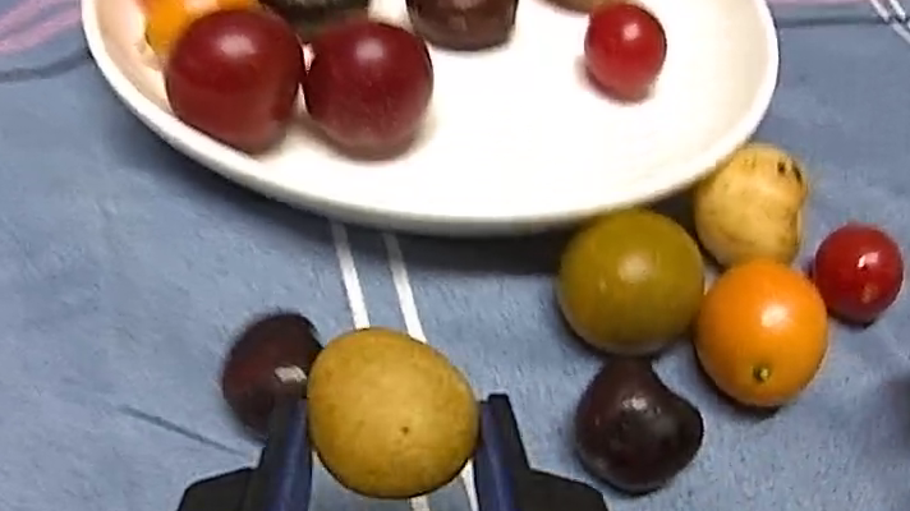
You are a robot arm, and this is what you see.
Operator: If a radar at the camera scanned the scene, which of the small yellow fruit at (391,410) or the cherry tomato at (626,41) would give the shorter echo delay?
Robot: The small yellow fruit
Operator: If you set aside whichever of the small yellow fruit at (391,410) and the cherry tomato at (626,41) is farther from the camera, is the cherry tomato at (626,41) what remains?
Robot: No
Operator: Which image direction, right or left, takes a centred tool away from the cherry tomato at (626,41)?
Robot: Left
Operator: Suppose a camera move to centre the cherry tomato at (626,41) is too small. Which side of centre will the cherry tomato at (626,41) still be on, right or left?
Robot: Right
